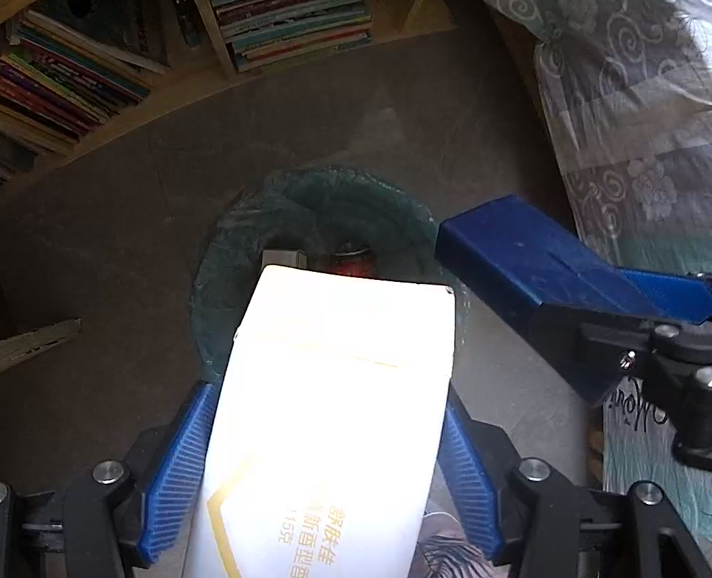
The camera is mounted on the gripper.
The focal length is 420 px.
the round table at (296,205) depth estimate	not in frame
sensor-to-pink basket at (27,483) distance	not in the image
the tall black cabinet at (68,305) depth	not found
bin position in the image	(225,248)
